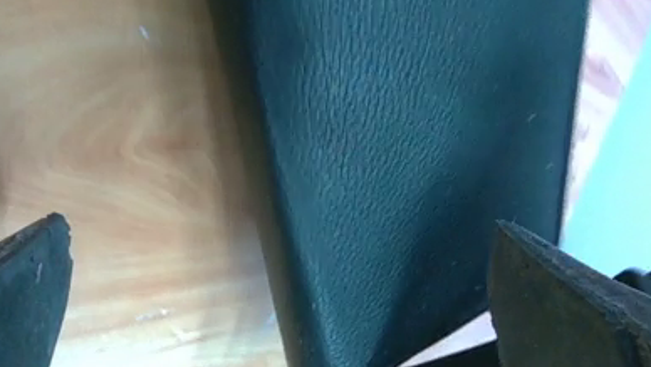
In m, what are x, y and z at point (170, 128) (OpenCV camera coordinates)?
(-0.041, -0.014, 0.187)

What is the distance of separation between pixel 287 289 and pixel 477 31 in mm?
89

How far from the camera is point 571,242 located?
2.579 ft

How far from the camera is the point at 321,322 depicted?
21.1cm

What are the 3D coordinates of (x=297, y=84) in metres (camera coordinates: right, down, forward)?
(-0.007, -0.023, 0.168)

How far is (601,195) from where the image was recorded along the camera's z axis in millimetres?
770

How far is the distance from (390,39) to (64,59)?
7.7 cm

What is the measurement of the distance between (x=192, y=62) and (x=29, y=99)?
0.159 feet

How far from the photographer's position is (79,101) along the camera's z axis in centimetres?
15.8

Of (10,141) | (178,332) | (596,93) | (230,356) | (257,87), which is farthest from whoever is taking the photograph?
(596,93)

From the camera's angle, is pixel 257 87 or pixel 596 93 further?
pixel 596 93

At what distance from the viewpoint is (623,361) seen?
94 mm

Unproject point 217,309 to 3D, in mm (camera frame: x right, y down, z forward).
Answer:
(-37, 42, 243)

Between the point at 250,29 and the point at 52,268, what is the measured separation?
0.215 feet

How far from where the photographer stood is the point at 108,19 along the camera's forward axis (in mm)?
155

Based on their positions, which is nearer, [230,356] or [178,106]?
[178,106]

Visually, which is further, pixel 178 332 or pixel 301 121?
pixel 178 332

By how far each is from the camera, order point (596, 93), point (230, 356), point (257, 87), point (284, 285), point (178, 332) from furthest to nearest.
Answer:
point (596, 93) → point (230, 356) → point (178, 332) → point (284, 285) → point (257, 87)

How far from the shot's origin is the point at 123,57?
163mm

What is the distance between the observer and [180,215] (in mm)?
205

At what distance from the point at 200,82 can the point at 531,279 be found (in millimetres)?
102

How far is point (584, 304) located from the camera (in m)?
0.105

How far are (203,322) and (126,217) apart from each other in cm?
6.6
